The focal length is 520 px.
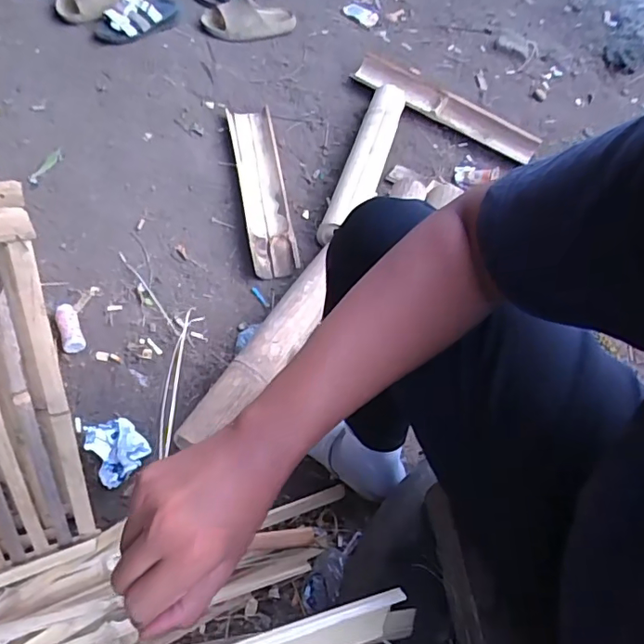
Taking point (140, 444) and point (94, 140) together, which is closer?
point (140, 444)

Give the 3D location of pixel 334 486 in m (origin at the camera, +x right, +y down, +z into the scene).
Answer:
(0.021, 0.270, 0.859)

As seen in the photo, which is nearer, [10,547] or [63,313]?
[10,547]

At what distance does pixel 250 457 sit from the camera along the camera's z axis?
345 mm

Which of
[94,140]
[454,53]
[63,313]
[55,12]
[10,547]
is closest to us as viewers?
[10,547]

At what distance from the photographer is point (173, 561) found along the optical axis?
0.291 metres

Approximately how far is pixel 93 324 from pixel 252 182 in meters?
0.462

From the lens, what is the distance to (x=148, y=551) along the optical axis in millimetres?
298

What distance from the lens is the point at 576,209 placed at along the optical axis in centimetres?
31.3

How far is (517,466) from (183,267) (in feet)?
2.602

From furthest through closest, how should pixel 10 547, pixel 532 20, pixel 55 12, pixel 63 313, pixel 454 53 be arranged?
pixel 532 20
pixel 454 53
pixel 55 12
pixel 63 313
pixel 10 547

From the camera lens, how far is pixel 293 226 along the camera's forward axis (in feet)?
3.721

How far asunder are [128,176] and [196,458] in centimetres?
95.1

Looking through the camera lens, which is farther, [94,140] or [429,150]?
[429,150]

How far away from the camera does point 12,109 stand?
1.170 m

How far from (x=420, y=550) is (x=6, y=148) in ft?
3.682

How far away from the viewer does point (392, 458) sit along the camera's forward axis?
2.505ft

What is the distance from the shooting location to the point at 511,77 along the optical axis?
152.0 cm

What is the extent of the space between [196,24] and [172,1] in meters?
0.103

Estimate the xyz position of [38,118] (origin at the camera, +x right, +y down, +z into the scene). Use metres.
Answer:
(-0.637, -0.458, 1.176)

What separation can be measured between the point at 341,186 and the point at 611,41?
1184 millimetres

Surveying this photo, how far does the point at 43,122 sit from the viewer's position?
1.175 m

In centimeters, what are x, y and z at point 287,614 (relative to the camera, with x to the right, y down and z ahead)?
(-5.1, 43.1, 77.1)
